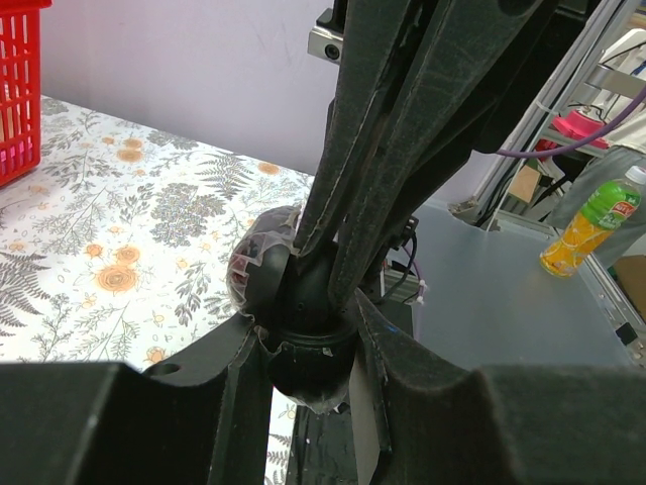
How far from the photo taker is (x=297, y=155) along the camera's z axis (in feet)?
2.622

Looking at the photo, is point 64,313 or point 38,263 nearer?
point 64,313

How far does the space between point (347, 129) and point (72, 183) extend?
596mm

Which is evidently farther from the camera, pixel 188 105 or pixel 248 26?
pixel 188 105

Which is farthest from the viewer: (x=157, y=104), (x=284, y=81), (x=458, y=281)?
(x=157, y=104)

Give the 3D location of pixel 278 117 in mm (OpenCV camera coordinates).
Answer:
(-71, -245, 754)

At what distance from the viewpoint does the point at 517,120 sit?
0.129m

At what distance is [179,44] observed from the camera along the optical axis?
2.265ft

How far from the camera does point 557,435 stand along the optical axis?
0.102 feet

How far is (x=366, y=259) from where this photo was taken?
103 mm

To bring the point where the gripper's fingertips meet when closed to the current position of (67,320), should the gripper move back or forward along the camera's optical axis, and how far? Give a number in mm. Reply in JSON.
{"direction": "forward", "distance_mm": 256}

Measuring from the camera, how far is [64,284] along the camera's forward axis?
1.429 feet

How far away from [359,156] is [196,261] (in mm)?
458

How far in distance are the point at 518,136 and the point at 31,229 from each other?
772 mm

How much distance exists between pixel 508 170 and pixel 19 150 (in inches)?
30.91

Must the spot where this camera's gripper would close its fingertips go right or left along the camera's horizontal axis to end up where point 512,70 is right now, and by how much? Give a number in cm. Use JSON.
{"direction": "right", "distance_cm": 5.7}

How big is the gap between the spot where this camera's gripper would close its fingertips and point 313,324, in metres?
0.053

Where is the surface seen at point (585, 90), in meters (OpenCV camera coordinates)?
(0.445, -0.256, 0.643)

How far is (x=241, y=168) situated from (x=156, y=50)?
25.6 centimetres

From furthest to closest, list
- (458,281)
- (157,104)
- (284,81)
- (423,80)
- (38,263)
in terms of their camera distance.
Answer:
(157,104) → (284,81) → (458,281) → (38,263) → (423,80)

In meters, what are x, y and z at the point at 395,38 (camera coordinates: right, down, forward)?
(0.018, -0.045, 0.086)

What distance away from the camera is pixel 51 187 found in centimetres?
54.7

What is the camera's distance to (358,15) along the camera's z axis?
8.7cm

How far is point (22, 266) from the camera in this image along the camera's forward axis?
1.442 ft

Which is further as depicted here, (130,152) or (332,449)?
(130,152)

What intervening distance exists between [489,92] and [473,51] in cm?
3.7

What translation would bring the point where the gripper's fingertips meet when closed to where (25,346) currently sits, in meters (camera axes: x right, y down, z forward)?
(-0.275, 0.077, 0.224)
